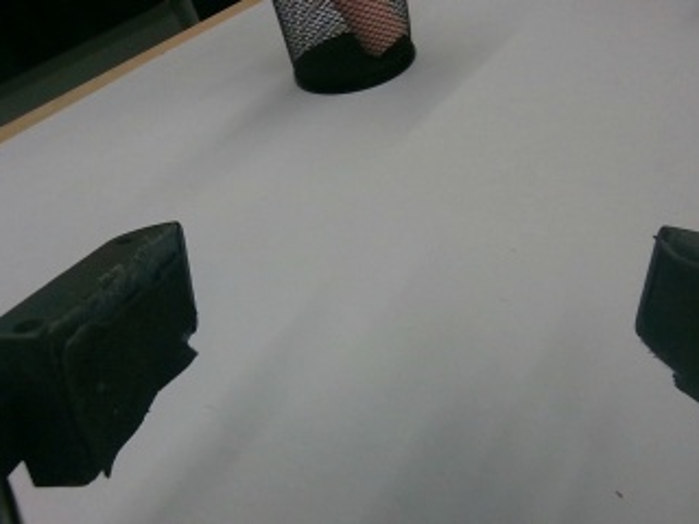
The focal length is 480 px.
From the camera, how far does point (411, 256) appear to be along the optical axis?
0.19m

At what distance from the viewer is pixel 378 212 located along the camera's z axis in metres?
0.21

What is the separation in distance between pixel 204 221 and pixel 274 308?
7.6 centimetres

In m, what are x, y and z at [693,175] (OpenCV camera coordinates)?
(0.141, -0.035, 0.184)

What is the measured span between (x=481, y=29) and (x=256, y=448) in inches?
12.15

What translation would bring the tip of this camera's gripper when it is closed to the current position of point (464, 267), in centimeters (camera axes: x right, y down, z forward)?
(2.6, 0.0, 6.7)

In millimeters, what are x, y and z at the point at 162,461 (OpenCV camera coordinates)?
(-58, 62, 151)

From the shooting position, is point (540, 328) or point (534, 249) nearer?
point (540, 328)

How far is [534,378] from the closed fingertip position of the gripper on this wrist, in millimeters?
59

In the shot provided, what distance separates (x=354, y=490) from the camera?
0.13m

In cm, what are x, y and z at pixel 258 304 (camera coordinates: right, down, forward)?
(-3.5, 1.7, 18.9)

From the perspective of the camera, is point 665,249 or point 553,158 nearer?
point 665,249

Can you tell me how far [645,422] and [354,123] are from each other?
20.7 cm

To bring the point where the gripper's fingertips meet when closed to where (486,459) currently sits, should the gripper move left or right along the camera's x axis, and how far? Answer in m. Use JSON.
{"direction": "right", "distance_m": 0.020}

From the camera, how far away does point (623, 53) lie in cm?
26.4

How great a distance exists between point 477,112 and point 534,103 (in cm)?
3.0

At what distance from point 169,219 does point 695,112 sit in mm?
261

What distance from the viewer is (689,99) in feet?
0.72

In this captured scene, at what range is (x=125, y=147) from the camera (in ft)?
1.03

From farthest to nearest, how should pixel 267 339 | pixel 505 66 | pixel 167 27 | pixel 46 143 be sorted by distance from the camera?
pixel 167 27 > pixel 46 143 > pixel 505 66 > pixel 267 339

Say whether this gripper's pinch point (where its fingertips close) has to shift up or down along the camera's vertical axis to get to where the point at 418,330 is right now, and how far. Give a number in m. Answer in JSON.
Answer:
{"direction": "down", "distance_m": 0.022}

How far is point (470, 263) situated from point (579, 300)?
41mm

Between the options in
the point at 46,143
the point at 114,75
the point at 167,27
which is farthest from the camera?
the point at 167,27

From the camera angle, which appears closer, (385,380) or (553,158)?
(385,380)

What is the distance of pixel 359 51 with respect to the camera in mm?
304

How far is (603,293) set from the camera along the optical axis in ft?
0.51

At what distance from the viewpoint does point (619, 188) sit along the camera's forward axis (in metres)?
0.19
